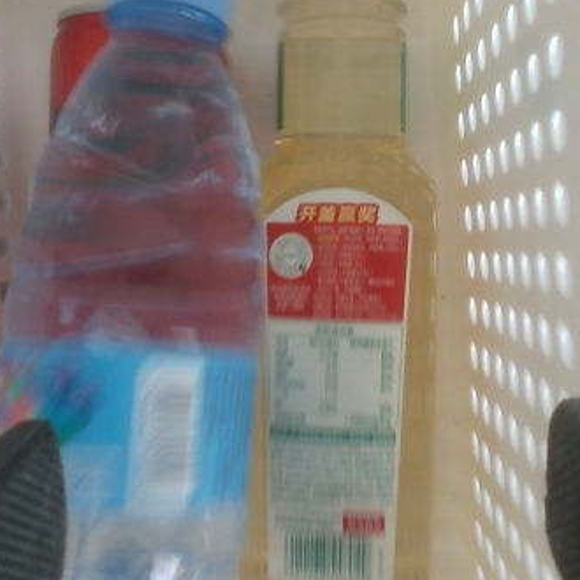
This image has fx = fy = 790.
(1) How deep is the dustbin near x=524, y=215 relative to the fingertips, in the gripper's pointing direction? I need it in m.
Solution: 0.11 m
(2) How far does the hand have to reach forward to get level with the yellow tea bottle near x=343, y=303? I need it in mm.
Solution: 108 mm
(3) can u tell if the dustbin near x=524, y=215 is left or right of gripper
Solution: right
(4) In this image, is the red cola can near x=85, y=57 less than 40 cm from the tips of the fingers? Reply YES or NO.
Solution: YES
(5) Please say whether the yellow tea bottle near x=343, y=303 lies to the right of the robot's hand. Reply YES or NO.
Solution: YES
